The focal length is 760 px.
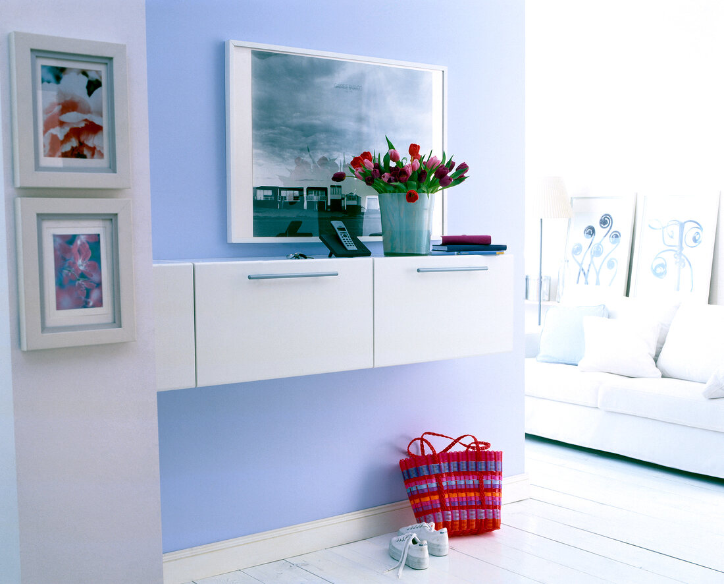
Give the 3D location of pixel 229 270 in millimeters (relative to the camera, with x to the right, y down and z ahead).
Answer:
(-372, -60, 2129)

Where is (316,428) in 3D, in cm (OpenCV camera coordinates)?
(-16, 48, 268)

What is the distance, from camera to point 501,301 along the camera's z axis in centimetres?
269

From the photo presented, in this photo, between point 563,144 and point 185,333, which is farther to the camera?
point 563,144

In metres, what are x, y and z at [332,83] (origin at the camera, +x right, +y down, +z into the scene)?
(-0.10, -0.72, 2.60)

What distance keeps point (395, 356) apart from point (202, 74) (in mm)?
1078

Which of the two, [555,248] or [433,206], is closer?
[433,206]

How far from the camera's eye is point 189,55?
2.35 metres

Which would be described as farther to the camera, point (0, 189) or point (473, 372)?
point (473, 372)

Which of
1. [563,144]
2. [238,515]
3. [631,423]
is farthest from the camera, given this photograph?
[563,144]

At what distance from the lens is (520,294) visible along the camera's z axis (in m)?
3.17

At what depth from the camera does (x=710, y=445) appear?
3350mm

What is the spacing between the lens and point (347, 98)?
265 centimetres

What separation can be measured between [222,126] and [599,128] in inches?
123

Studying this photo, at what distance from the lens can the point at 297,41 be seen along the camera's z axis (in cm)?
254

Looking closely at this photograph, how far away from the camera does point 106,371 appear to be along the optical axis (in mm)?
1679

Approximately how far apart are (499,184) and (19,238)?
2.01 meters

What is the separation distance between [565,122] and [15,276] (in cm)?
417

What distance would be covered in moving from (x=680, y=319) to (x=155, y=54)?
9.46 feet

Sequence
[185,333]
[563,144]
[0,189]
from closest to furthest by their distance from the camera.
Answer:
1. [0,189]
2. [185,333]
3. [563,144]

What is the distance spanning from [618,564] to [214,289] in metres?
1.60

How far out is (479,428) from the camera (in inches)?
121

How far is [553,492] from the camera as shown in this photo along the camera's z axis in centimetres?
327
